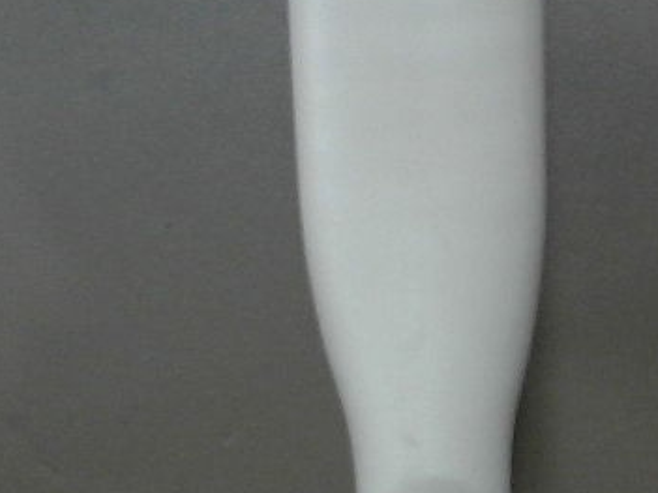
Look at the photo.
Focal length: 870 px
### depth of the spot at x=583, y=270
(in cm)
20.0 centimeters

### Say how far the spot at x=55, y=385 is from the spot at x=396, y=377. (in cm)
9.3 centimeters

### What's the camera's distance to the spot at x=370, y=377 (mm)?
169 millimeters

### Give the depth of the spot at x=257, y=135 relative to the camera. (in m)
0.205 meters

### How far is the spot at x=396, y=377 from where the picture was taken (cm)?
16.7 centimeters

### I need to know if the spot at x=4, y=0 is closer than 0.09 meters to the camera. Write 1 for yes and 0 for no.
0

